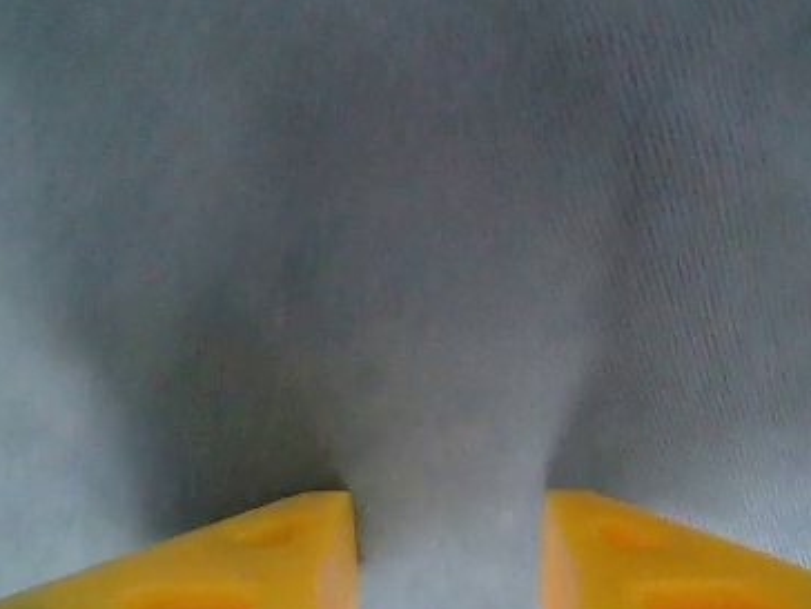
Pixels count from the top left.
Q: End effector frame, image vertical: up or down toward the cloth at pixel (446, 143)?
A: Up
